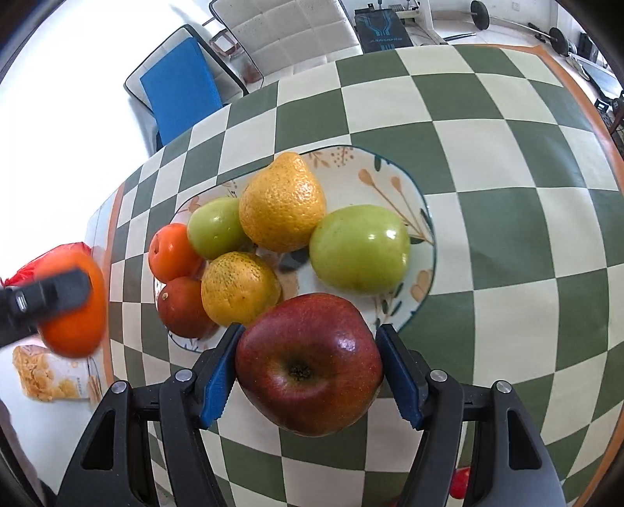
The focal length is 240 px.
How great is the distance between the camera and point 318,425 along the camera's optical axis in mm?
72

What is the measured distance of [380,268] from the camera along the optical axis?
0.393ft

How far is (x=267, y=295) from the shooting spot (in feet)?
0.517

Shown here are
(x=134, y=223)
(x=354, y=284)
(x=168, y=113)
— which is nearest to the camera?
(x=354, y=284)

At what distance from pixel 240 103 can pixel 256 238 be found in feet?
0.811

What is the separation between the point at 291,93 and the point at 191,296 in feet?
0.824

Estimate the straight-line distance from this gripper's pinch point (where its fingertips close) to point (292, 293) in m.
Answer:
0.059

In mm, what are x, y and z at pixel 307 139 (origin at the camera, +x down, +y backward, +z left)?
(-124, -214, 3)

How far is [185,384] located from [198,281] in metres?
0.137

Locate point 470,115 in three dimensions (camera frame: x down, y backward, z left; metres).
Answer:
(-0.137, -0.152, -0.148)

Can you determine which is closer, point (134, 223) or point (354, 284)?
point (354, 284)

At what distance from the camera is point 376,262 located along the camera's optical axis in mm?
119

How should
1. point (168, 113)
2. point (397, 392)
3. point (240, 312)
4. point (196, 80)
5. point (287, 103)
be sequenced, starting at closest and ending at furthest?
point (397, 392) < point (240, 312) < point (287, 103) < point (196, 80) < point (168, 113)

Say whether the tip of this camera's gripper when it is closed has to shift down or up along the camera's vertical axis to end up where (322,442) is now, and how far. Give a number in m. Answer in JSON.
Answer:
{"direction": "down", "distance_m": 0.113}

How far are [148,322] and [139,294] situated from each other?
0.161 ft

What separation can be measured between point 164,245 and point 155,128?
101.4 cm

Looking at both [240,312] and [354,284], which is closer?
[354,284]

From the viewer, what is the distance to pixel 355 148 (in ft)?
0.525

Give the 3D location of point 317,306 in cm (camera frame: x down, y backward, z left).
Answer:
(1.5, -8.8, -0.3)

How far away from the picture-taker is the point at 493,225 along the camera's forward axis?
0.139 meters

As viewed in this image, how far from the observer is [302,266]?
0.185m

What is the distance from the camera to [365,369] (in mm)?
76

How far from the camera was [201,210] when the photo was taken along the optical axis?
0.175 meters

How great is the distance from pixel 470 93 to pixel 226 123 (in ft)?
0.979

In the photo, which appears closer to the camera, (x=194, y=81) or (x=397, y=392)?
(x=397, y=392)

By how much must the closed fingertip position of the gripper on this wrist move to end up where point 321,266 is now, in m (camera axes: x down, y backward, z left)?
(-0.036, -0.005, -0.005)

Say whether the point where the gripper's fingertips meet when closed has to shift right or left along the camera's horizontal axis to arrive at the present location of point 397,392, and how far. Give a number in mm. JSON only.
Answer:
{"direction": "right", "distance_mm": 31}
